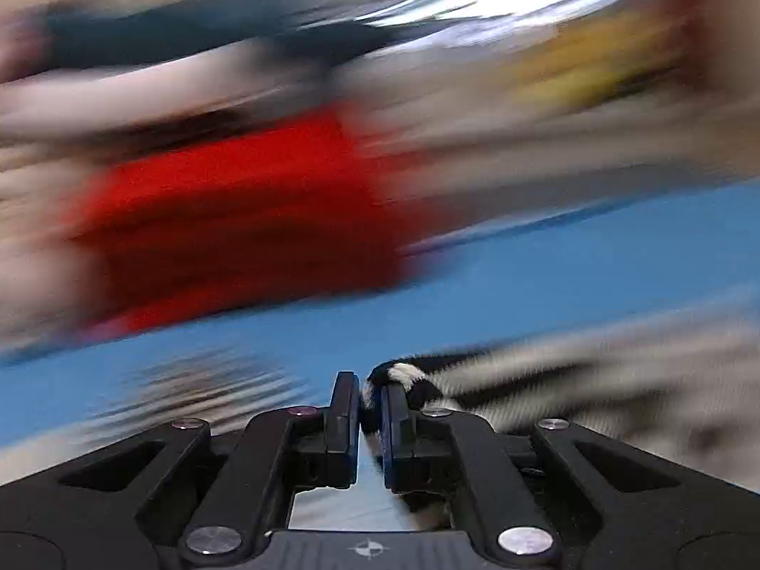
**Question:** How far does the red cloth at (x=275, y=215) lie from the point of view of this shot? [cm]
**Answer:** Approx. 71.8 cm.

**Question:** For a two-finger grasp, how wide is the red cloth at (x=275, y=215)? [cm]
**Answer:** Approx. 25.1 cm.

